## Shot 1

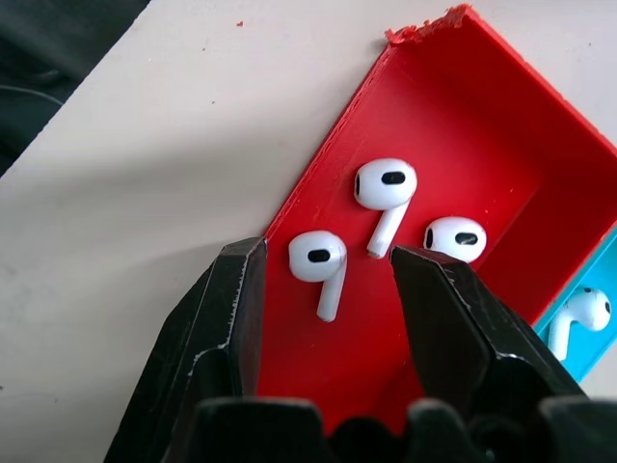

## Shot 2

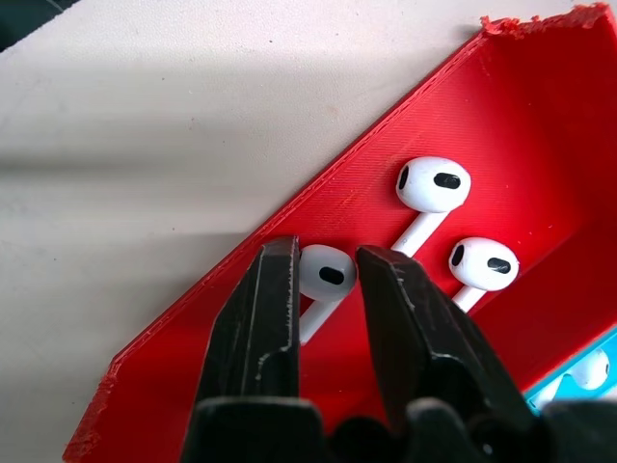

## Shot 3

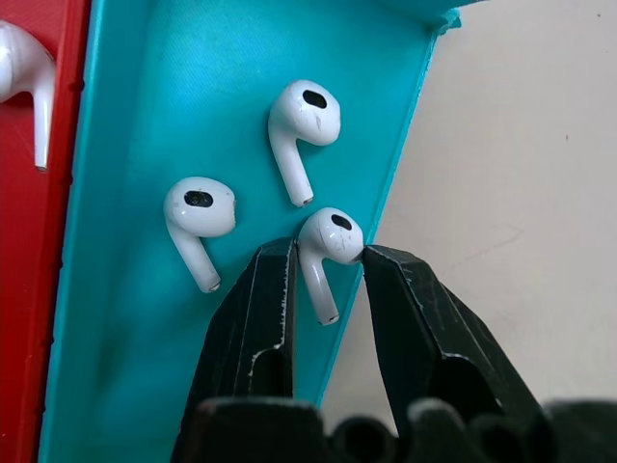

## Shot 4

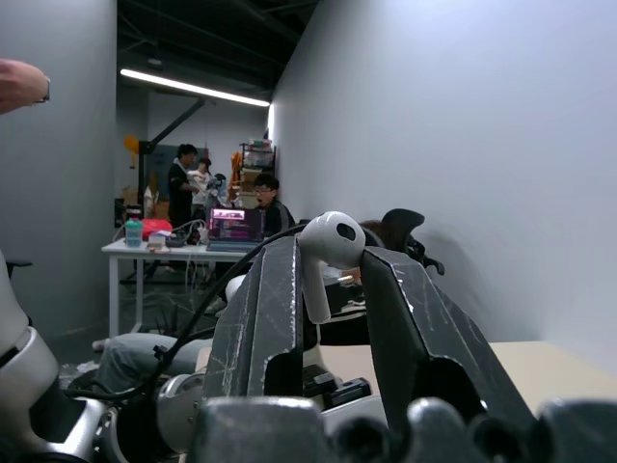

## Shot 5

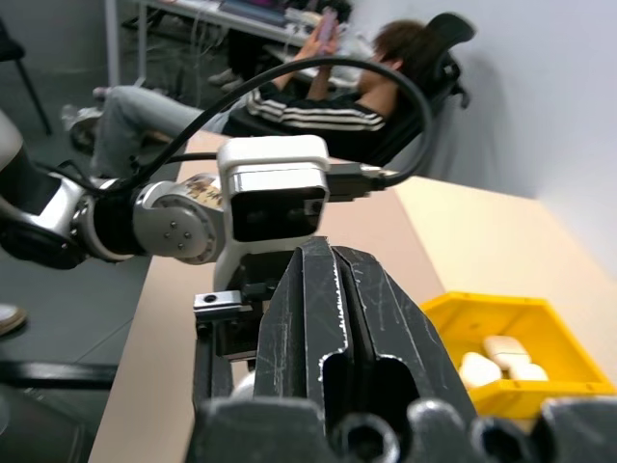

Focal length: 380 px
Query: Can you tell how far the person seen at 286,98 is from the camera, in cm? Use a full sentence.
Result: The depth of the person seen at 286,98 is 103cm.
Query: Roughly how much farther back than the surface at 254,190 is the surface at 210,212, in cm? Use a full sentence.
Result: The extra depth of the surface at 210,212 over the surface at 254,190 is 11cm.
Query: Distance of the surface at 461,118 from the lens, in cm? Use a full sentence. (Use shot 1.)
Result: The camera's distance to the surface at 461,118 comes out to 12cm.
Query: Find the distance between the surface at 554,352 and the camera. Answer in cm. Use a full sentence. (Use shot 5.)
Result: The camera is separated from the surface at 554,352 by 42cm.
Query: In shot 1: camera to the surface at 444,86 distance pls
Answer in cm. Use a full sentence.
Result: Along the camera's viewing axis, the surface at 444,86 is 12cm out.
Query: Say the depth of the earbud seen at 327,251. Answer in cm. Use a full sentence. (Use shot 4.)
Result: The camera is separated from the earbud seen at 327,251 by 10cm.
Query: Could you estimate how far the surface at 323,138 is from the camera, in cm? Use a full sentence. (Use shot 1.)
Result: By my estimate, the surface at 323,138 is 12cm from the camera.
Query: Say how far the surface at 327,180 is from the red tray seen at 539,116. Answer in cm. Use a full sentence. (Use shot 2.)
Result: Going straight from the surface at 327,180 to the red tray seen at 539,116 covers 6cm.
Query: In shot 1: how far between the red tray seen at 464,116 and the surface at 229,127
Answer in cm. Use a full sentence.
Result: Going straight from the red tray seen at 464,116 to the surface at 229,127 covers 7cm.
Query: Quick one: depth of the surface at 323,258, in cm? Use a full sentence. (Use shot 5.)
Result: The surface at 323,258 lies at roughly 8cm from the camera.
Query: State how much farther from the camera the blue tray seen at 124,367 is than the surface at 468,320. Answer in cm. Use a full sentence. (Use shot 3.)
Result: Behind the surface at 468,320, at a greater camera distance, sits the blue tray seen at 124,367, by 4cm.
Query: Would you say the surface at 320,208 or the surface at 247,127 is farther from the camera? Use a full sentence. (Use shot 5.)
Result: For the surface at 320,208 versus the surface at 247,127, the deeper object is the surface at 247,127.
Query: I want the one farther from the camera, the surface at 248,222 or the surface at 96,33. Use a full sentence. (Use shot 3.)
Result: In terms of distance to the camera, between the surface at 248,222 and the surface at 96,33 the larger belongs to the surface at 248,222.
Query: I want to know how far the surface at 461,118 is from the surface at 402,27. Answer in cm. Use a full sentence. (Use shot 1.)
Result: Between the surface at 461,118 and the surface at 402,27, the distance is 3cm.
